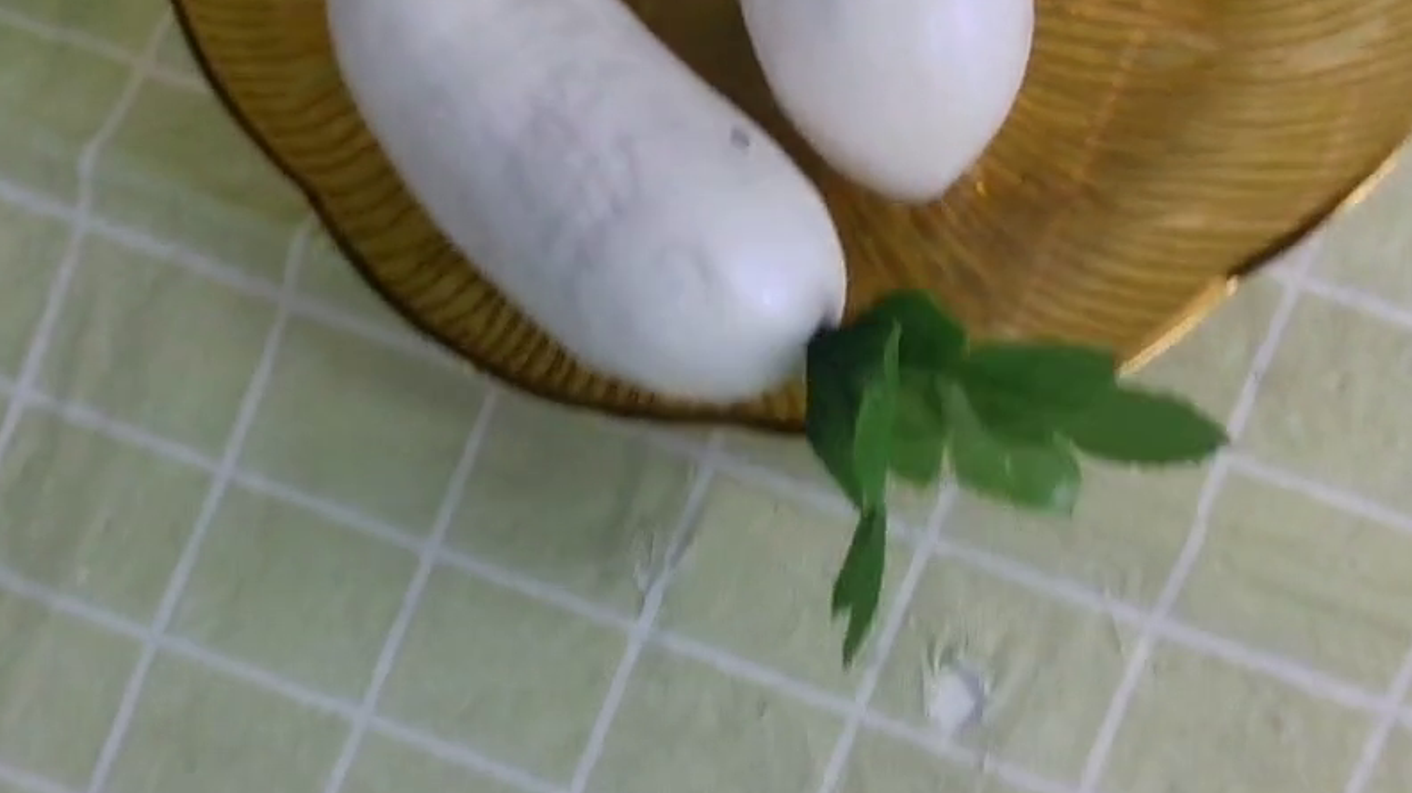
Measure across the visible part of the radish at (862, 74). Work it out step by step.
True span ≈ 4.7 cm
Edge pixels: (765, 74), (1024, 74)
Span in the image = 1024 − 765 = 259 px
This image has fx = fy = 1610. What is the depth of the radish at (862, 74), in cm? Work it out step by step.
Distance = focal length × true span / span in the image = 1610 × 4.7 / 259 = 29.2 cm
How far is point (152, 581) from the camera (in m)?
0.354
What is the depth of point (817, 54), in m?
0.295
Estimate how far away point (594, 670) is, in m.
0.345
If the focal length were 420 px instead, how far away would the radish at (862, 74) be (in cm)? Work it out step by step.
Distance = focal length × true span / span in the image = 420 × 4.7 / 259 = 7.6 cm
